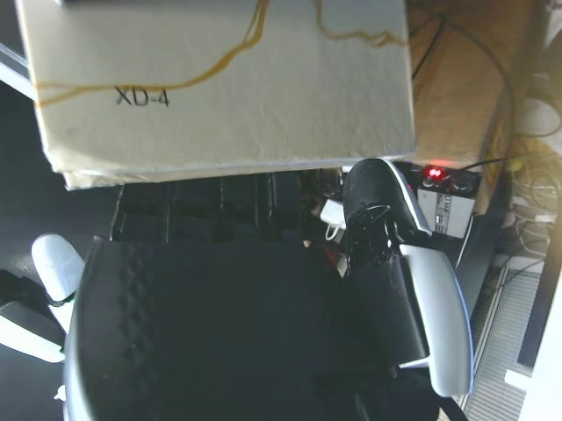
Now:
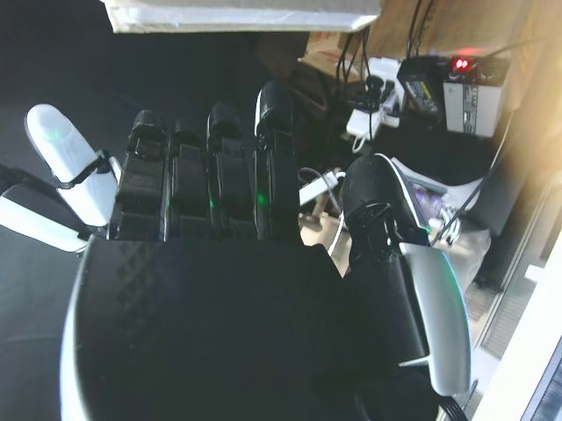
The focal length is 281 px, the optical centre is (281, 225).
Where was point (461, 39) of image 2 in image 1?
[434, 150]
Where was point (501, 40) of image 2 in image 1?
[472, 157]
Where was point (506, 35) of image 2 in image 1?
[476, 152]
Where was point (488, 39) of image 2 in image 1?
[459, 154]
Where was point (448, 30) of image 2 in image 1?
[421, 141]
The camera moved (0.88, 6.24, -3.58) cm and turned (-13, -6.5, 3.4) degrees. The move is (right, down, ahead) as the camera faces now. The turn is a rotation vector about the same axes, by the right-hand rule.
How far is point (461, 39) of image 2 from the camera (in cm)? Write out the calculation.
Same point in image 1: (434, 150)
Lens distortion: too large to triangulate
Depth ≈ 45.6 cm
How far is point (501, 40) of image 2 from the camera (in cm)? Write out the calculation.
Same point in image 1: (472, 157)
Lens distortion: too large to triangulate
Depth ≈ 41.5 cm
